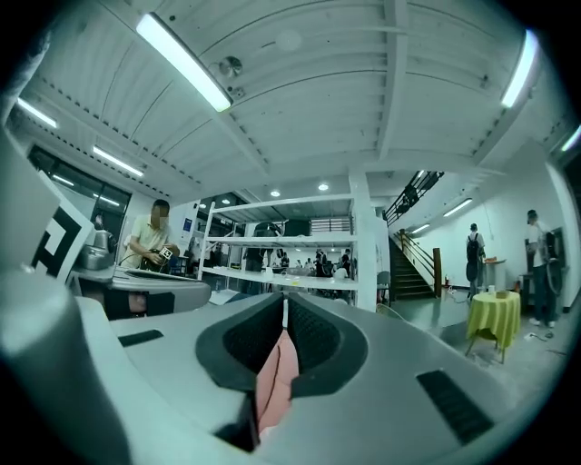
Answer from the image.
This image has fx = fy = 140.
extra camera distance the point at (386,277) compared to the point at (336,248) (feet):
2.0
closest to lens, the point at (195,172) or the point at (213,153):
point at (213,153)
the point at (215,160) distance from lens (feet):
7.2
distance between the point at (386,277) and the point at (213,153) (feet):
13.2
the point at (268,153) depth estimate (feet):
6.8
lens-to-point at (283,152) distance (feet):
6.7
